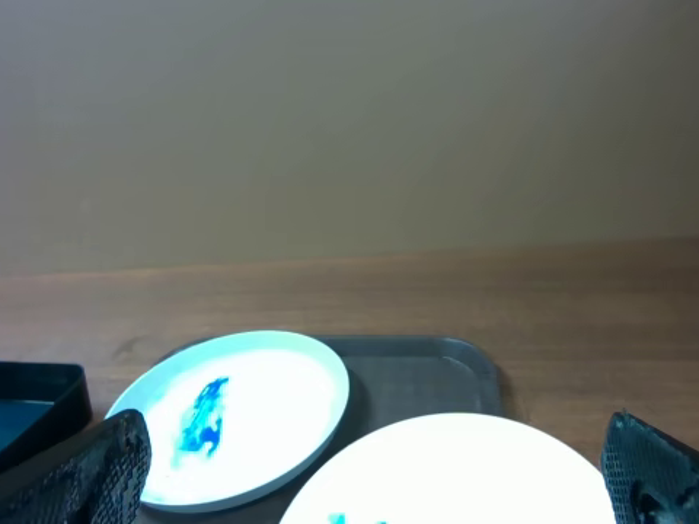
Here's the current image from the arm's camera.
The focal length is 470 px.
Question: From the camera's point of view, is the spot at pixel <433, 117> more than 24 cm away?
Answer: yes

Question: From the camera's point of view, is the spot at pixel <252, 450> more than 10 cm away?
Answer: yes

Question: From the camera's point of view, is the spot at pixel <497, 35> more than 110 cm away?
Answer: no

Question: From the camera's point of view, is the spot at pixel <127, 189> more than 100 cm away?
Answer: no

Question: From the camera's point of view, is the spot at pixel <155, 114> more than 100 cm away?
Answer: no

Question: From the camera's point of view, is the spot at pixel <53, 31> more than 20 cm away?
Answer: yes

